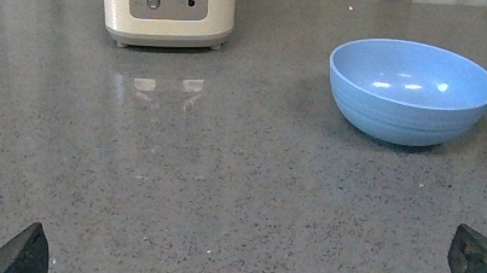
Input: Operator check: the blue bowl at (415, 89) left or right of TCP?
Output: right
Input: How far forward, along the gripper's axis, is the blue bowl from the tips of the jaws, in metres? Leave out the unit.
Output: 0.365
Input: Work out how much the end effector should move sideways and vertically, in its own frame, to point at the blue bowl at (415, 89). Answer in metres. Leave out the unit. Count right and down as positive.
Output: (0.209, 0.128)
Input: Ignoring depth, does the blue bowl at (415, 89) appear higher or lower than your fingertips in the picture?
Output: higher
